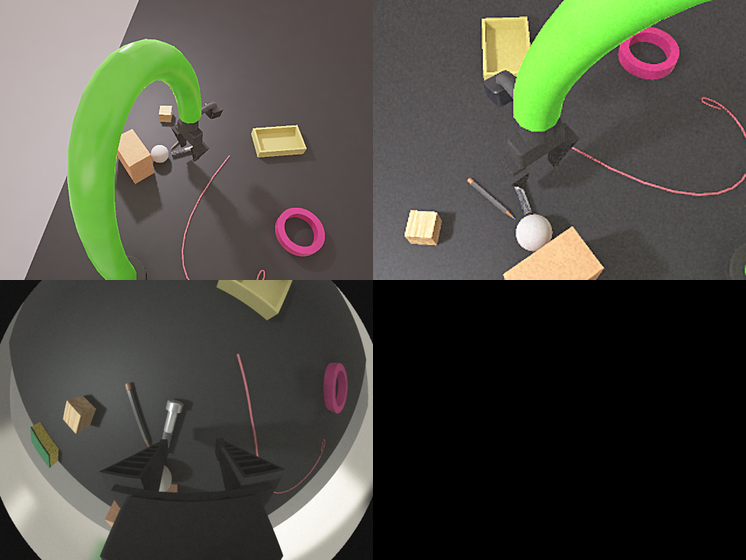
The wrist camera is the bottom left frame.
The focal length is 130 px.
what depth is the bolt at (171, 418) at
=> That's 14.0 centimeters.
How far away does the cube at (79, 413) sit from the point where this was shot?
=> 12.0 centimeters or so.
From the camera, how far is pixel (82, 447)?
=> Approximately 17.8 centimeters.
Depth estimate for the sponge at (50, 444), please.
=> The camera is 16.5 centimeters from the sponge at (50, 444).
